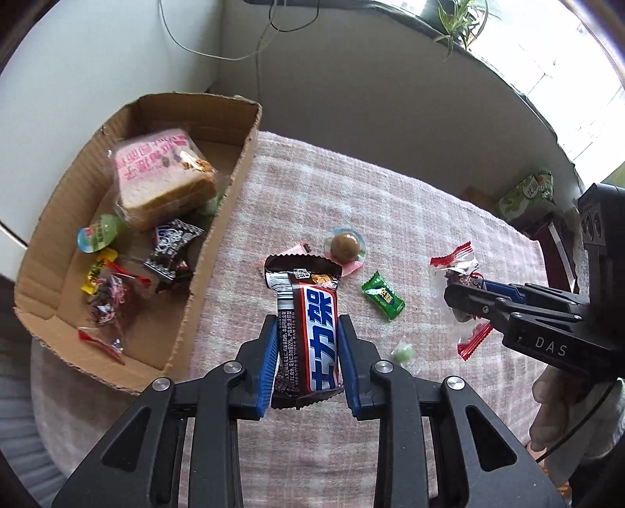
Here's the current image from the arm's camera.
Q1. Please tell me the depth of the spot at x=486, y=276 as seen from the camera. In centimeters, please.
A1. 26.8 centimeters.

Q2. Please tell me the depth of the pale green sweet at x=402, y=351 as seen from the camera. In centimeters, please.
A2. 19.8 centimeters.

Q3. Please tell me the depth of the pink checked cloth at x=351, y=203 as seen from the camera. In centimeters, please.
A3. 25.3 centimeters.

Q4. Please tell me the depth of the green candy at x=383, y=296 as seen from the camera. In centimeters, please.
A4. 21.2 centimeters.

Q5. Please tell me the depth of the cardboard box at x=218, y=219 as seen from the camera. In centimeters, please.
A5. 14.9 centimeters.

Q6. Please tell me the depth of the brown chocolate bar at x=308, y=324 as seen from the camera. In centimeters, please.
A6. 10.7 centimeters.

